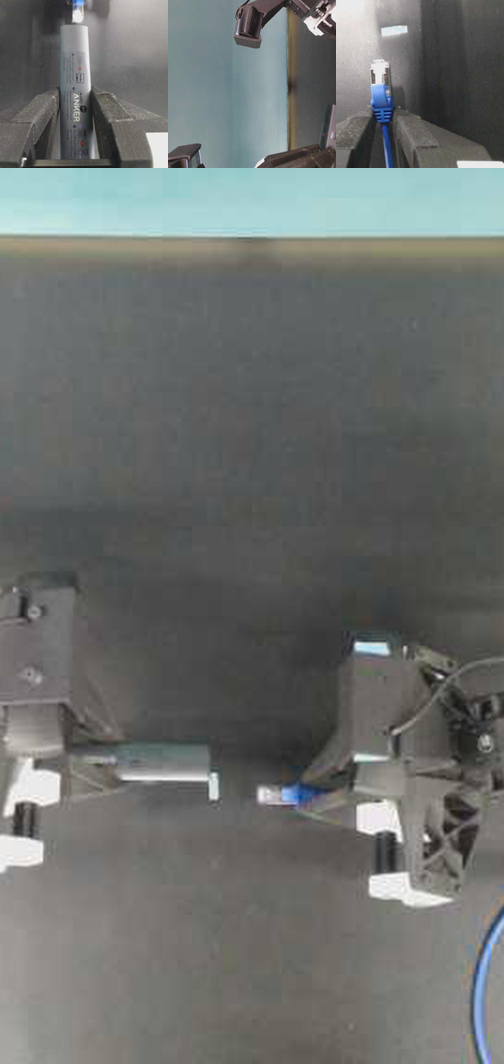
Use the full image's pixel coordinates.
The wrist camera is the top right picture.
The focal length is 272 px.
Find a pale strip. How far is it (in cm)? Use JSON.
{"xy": [394, 30], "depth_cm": 18.4}
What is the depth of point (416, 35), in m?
0.181
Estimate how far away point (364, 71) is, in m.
0.181
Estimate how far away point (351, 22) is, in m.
0.189
